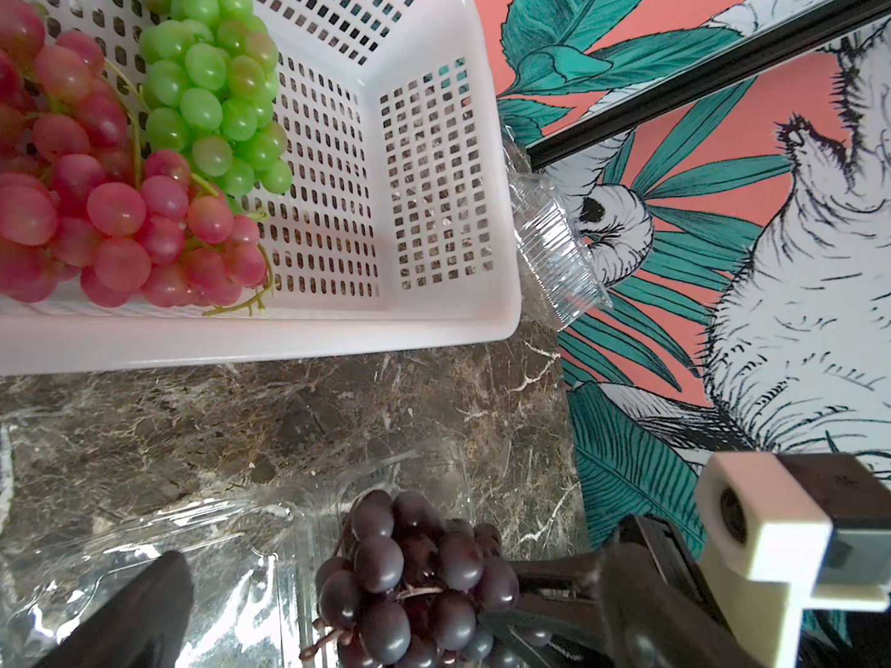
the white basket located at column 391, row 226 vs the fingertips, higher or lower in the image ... higher
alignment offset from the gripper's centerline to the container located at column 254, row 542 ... left 80 mm, down 126 mm
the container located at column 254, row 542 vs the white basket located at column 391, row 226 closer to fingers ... the container
